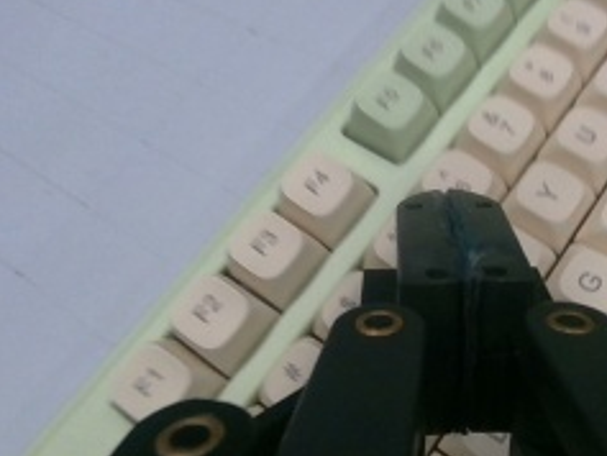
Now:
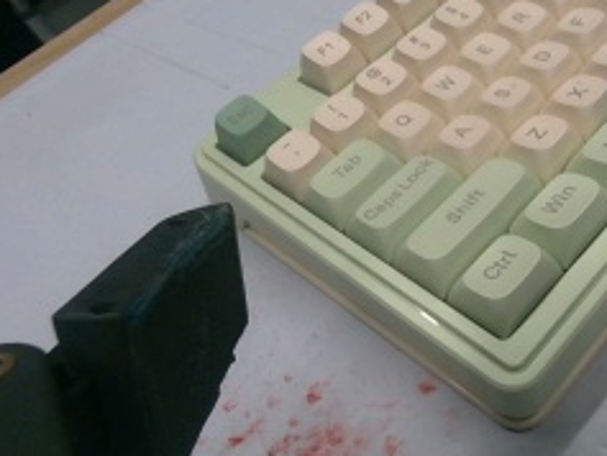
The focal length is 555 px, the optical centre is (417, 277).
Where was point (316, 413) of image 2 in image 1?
out of view
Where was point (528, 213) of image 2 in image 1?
out of view
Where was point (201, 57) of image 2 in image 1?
out of view
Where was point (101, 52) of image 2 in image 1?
out of view
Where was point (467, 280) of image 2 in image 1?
out of view
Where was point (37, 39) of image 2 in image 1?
out of view
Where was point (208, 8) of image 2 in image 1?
out of view
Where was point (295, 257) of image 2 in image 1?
out of view
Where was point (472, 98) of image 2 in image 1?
out of view
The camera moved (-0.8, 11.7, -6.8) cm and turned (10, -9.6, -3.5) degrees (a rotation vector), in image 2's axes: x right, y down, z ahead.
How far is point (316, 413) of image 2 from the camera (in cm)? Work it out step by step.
Match in image 1: out of view, so can't triangulate
Estimated depth ≈ 15.0 cm
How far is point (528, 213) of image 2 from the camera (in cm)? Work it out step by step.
Match in image 1: out of view, so can't triangulate
Estimated depth ≈ 13.4 cm
